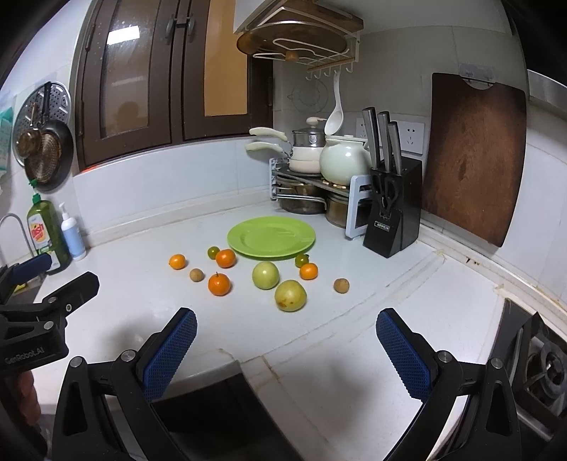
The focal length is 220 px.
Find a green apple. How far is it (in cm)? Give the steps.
Pixel: (264, 274)
Opposite edges: (265, 261), (265, 289)
Apparent size = 289 - 261 = 28 px
Real size ~ 4.9 cm
Distance = focal length * real size / apparent size = 220 * 4.9 / 28 = 38.5 cm
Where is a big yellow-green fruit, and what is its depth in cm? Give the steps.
Pixel: (290, 295)
Opposite edges: (276, 304), (303, 288)
Apparent size = sqrt((303 - 276)**2 + (304 - 288)**2) = 31 px
Real size ~ 4.8 cm
Distance = focal length * real size / apparent size = 220 * 4.8 / 31 = 34.1 cm
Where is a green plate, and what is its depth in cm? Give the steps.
Pixel: (266, 235)
Opposite edges: (227, 237), (315, 237)
Apparent size = 315 - 227 = 88 px
Real size ~ 21.6 cm
Distance = focal length * real size / apparent size = 220 * 21.6 / 88 = 54.0 cm
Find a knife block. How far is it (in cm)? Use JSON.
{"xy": [388, 234], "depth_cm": 45.8}
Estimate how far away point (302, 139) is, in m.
0.638
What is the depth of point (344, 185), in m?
0.534
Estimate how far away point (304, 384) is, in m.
0.225
